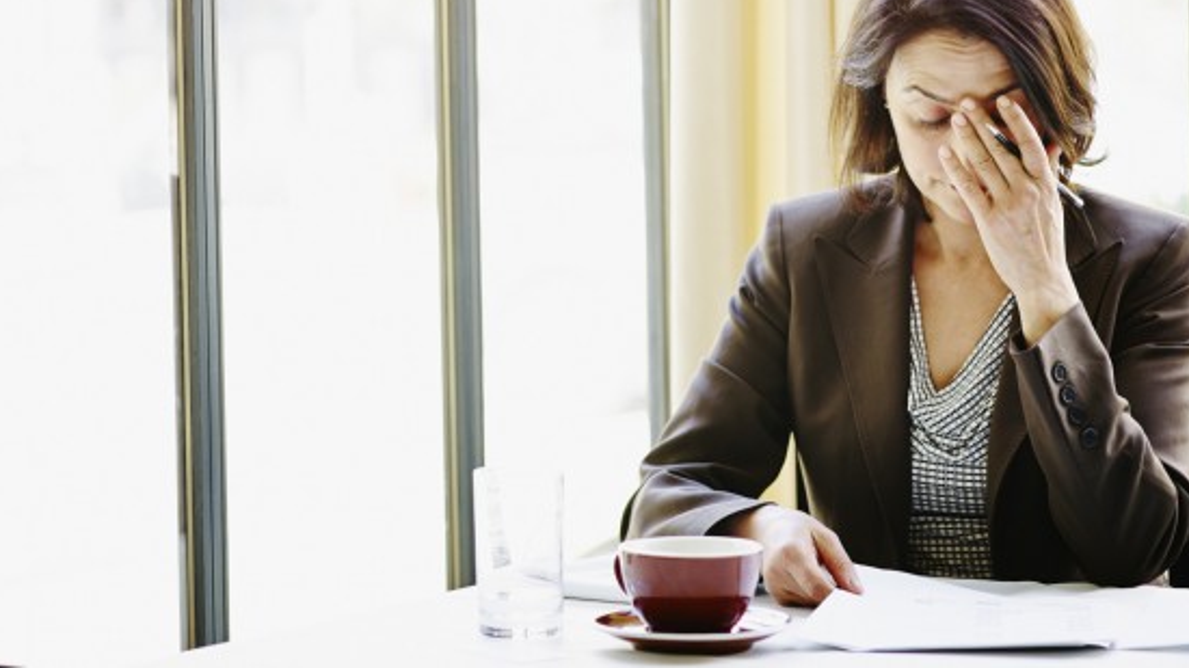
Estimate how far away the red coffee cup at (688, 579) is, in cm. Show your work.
Endpoints: (616, 576), (761, 576)
Real size ~ 10.3 cm
Size in pixels = 761 - 616 = 145 px
Focal length ~ 3150 px
Distance from the camera = focal length * real size / size in pixels = 3150 * 10.3 / 145 = 223.8 cm
